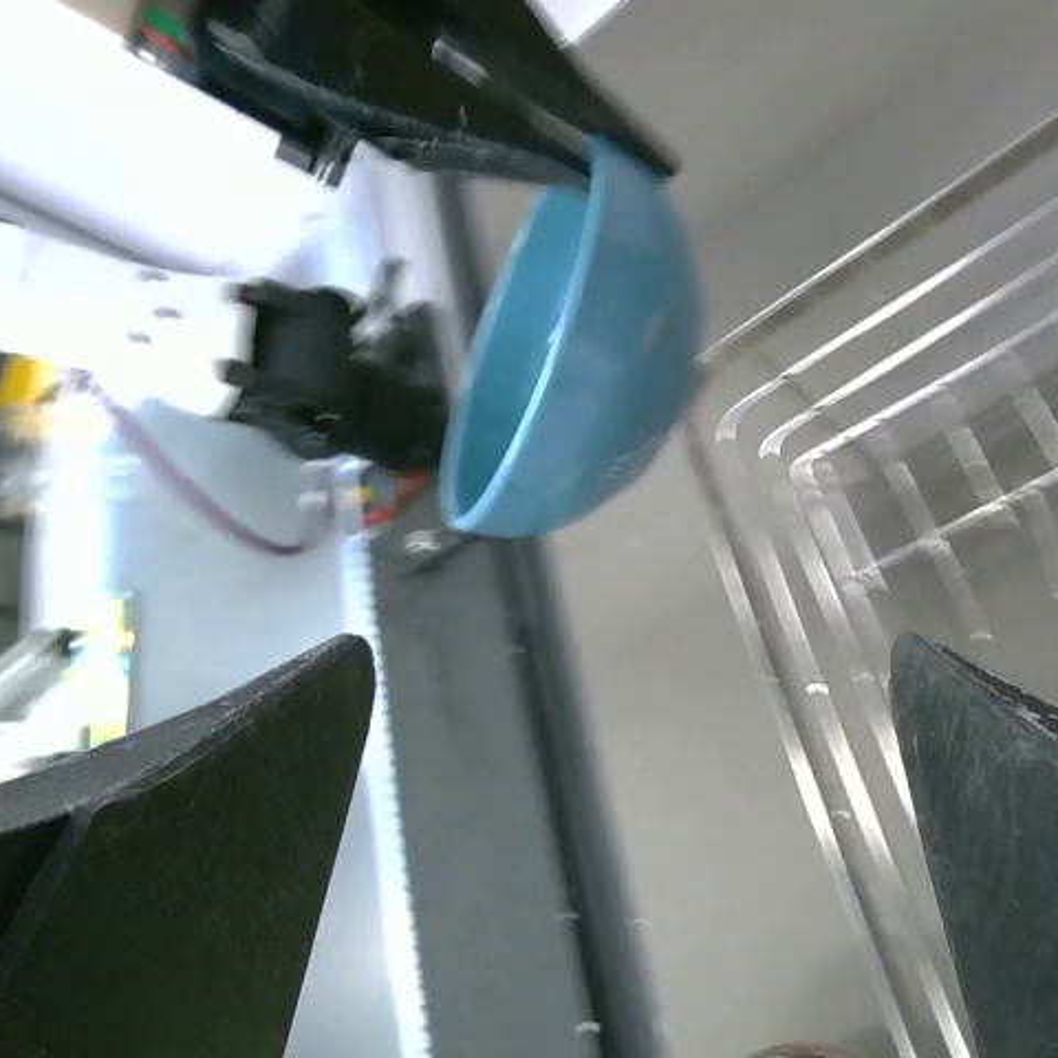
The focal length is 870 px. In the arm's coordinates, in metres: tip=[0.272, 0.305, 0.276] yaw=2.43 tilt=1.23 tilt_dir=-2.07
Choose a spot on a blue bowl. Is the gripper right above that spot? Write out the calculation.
Blue bowl: at (576, 386)
Spot straight below the gripper: (958, 742)
Error right in the image ≈ -0.032 m
Error up in the image ≈ 0.071 m
Image right, in the arm's axes = (cos(yaw), sin(yaw)) = (cos(2.43), sin(2.43)) = (-0.757, 0.653)
Image up, in the arm's axes = (-sin(yaw), cos(yaw)) = (-0.653, -0.757)
Move = error right × image right + error up × image up = -0.032 × (-0.757, 0.653) + 0.071 × (-0.653, -0.757) = (-0.022, -0.075) m
Goal = tip + move = (0.272, 0.305) + (-0.022, -0.075) = (0.250, 0.230) m
Distance to move = √((-0.022)² + (-0.075)²) = 0.078 m
Lined up (within 0.02 m)? 0.078 ≥ 0.02, so no
